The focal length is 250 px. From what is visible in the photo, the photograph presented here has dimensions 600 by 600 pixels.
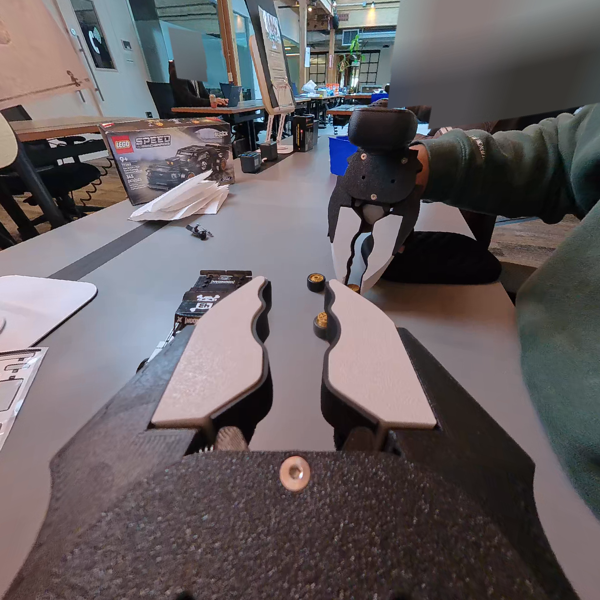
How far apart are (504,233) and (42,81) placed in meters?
2.742

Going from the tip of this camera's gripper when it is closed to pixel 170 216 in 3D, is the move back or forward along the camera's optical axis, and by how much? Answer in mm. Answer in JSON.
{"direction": "forward", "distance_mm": 352}

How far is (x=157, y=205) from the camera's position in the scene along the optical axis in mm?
458

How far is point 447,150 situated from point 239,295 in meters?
0.326

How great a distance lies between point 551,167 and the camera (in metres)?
0.301

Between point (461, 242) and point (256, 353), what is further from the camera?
point (461, 242)

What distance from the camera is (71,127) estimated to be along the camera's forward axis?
1409 mm

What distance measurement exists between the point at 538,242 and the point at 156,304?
8.781ft

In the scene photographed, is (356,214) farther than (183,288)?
No

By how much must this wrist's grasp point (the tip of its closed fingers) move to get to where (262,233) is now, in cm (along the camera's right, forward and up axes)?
(-6.6, 31.4, 11.1)

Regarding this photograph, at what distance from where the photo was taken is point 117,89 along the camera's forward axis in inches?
172.99

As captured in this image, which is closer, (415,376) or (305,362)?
(415,376)

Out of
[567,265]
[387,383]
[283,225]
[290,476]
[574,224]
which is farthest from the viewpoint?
[574,224]

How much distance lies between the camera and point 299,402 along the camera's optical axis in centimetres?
21.0

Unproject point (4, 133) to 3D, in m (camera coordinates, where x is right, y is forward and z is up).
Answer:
(-0.322, 0.275, 0.182)

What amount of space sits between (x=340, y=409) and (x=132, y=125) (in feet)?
2.180

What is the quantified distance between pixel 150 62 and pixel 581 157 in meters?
7.006

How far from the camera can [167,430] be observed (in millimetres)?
60

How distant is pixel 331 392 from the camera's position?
0.070 m

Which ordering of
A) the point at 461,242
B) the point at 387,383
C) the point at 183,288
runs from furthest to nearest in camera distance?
the point at 461,242 → the point at 183,288 → the point at 387,383

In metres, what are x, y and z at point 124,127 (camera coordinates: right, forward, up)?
(-0.341, 0.488, 0.334)

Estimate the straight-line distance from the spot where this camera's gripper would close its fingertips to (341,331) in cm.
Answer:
5.9

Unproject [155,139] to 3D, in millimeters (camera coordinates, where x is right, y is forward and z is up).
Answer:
(-302, 527, 335)

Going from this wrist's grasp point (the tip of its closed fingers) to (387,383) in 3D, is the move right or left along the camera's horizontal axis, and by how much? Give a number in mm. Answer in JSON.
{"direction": "right", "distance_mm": 26}

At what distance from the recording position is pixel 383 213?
0.925 ft

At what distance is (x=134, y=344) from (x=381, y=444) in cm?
27.2

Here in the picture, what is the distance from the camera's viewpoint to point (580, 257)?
214 mm
